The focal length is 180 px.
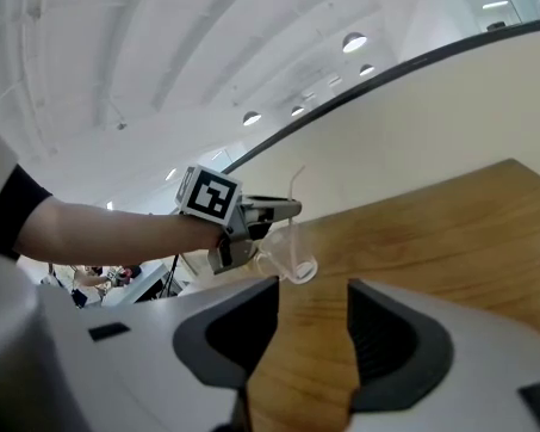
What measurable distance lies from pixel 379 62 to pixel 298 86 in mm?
2595

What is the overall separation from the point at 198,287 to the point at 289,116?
599.1cm

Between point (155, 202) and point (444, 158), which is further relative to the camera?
point (155, 202)

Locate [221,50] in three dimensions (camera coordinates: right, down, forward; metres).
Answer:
(-1.225, -3.341, 2.888)

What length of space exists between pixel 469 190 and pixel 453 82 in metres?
0.224

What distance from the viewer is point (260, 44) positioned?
301.8 cm

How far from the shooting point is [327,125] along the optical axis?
15.01 inches

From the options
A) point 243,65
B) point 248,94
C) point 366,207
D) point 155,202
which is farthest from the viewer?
point 155,202

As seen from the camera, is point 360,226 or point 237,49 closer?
point 360,226

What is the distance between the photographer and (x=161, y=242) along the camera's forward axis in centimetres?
24.0

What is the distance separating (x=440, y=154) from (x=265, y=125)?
6.101m

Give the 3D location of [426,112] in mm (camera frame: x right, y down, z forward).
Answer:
(310, -206, 238)

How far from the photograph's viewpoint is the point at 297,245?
31.6 centimetres

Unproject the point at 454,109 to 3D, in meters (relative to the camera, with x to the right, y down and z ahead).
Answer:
(0.360, -0.206, 0.197)

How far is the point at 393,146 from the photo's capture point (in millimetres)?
313

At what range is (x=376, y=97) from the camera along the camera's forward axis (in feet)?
0.933

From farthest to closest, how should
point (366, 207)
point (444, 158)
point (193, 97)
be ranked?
point (193, 97) → point (366, 207) → point (444, 158)

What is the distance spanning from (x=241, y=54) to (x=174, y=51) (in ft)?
4.838

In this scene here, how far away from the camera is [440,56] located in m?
0.164

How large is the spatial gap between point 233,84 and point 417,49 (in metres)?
4.686

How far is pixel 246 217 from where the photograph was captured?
0.907 feet

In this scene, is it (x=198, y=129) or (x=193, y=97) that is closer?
(x=193, y=97)

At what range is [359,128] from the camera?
340 millimetres
